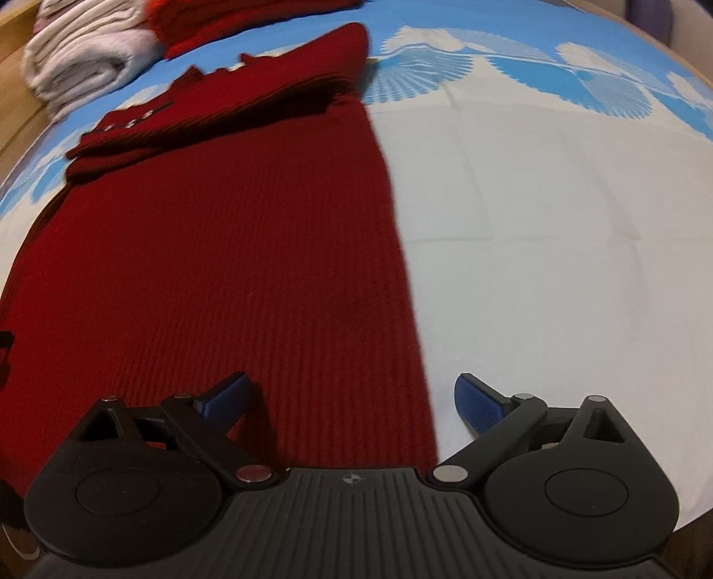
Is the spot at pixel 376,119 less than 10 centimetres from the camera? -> no
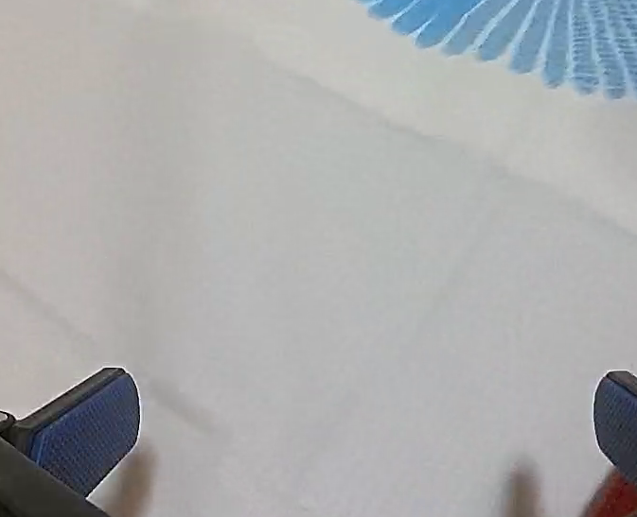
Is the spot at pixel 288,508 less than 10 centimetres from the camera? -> no
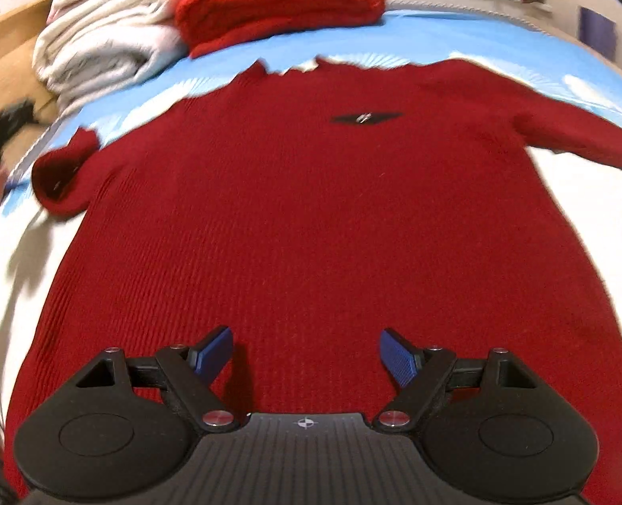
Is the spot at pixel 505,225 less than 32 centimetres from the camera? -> yes
